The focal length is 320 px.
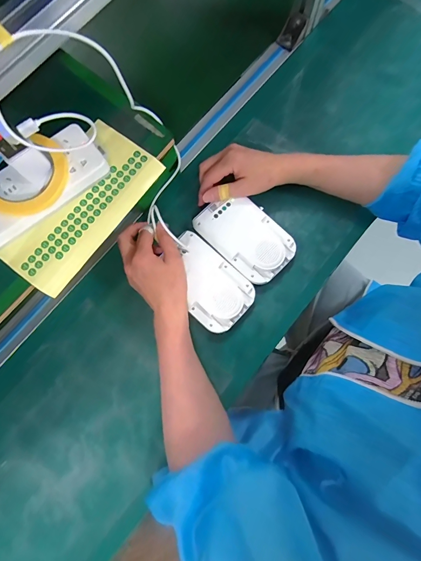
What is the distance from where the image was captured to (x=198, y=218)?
0.495 meters

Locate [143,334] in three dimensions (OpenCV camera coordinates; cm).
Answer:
(-10.2, 8.2, 48.2)

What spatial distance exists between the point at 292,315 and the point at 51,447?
401 mm

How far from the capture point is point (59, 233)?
1.330 feet

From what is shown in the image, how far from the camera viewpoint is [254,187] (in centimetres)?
48.4

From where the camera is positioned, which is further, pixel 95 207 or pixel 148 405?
pixel 148 405

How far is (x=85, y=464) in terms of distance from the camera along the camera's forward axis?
0.449m

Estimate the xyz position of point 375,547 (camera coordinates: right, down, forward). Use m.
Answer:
(0.106, 0.170, 0.202)

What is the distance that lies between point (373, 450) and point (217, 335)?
25.9 cm

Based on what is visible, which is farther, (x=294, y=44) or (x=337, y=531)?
(x=294, y=44)

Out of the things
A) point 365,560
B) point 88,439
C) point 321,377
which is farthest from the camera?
point 88,439

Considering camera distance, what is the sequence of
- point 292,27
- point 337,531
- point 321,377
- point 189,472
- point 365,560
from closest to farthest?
point 365,560 < point 337,531 < point 189,472 < point 321,377 < point 292,27

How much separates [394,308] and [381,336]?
0.035m

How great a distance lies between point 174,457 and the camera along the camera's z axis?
0.389 metres

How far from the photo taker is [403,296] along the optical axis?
35.5cm

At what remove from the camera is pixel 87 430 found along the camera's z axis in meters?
0.461

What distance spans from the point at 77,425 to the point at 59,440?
33 mm

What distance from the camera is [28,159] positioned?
0.364m

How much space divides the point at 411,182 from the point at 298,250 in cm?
17.5

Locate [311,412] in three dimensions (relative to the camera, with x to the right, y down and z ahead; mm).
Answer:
(117, 153, 365)

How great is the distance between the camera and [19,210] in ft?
1.262

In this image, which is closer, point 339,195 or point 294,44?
point 339,195

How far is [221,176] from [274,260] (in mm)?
151
